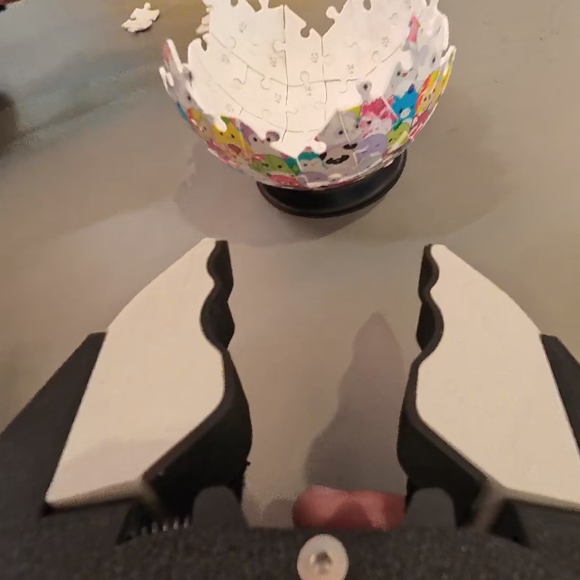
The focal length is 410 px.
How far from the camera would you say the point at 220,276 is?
117 mm

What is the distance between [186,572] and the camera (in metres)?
0.051

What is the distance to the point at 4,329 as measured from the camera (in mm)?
240

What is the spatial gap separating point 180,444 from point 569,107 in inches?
10.44

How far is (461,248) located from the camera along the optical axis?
194mm

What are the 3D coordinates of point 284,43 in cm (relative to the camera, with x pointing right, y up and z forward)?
(-0.1, 14.6, 23.9)

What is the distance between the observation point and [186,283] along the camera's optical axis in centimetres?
10.6

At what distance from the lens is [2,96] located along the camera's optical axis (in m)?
0.367

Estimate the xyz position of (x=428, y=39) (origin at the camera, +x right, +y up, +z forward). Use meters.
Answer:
(0.051, 0.091, 0.140)

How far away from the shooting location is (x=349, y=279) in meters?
0.201

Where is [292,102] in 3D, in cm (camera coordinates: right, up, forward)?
(0.4, 11.6, 24.8)

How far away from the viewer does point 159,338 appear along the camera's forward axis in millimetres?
90

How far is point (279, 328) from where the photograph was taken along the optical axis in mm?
198
